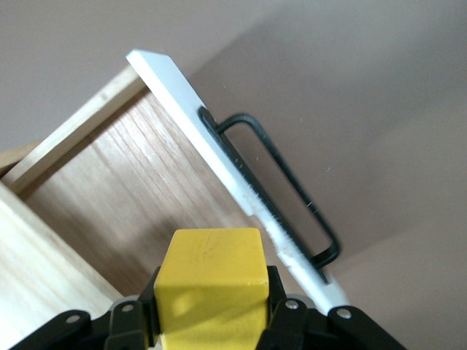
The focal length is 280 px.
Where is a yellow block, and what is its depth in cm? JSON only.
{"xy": [211, 286], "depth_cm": 12.3}
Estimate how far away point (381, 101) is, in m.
0.35
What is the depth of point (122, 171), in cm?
27.2
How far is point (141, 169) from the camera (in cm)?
26.9
